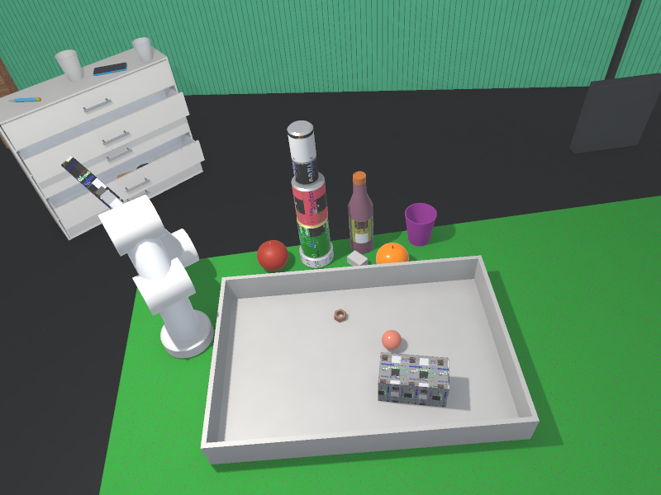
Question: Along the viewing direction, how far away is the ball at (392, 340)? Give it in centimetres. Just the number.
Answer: 107.2

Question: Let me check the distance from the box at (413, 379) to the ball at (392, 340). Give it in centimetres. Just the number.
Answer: 12.3

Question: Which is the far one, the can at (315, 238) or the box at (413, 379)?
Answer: can

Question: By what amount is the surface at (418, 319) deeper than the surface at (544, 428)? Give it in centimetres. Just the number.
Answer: 18.7

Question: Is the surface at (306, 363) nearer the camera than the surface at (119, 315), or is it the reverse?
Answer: surface at (306, 363)

